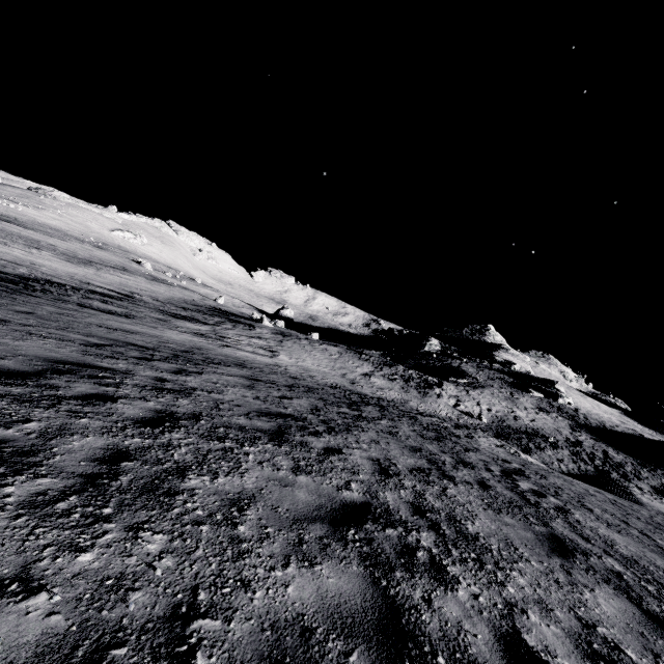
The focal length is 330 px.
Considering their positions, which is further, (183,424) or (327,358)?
(327,358)

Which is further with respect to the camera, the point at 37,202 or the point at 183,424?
the point at 37,202

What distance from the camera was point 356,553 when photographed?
3.32 metres

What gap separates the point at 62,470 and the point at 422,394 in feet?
86.0

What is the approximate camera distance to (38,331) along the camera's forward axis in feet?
26.0

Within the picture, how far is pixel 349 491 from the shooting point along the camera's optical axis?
15.8 ft

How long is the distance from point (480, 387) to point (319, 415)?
35.5 meters

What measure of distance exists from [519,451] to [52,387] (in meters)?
22.0

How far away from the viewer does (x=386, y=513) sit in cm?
452

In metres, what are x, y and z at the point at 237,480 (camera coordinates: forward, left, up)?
(3.96, 1.13, -1.78)

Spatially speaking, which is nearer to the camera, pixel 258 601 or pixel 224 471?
pixel 258 601

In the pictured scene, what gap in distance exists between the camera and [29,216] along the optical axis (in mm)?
61219

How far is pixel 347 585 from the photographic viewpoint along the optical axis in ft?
9.21

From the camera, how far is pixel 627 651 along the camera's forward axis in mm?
3266

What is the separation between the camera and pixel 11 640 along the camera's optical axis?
1587 millimetres

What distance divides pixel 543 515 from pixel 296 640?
7.15 meters

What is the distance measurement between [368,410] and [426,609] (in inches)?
431

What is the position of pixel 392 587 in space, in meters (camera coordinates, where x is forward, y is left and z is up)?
(2.99, -0.55, -2.30)

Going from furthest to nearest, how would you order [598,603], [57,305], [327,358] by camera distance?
[327,358] → [57,305] → [598,603]

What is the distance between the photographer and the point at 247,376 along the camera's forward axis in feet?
39.3

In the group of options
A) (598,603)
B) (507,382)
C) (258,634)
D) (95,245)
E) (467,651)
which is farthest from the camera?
(95,245)

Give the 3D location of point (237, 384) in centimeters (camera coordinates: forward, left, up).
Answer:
(985, 282, -155)

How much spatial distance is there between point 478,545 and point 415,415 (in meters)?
13.5
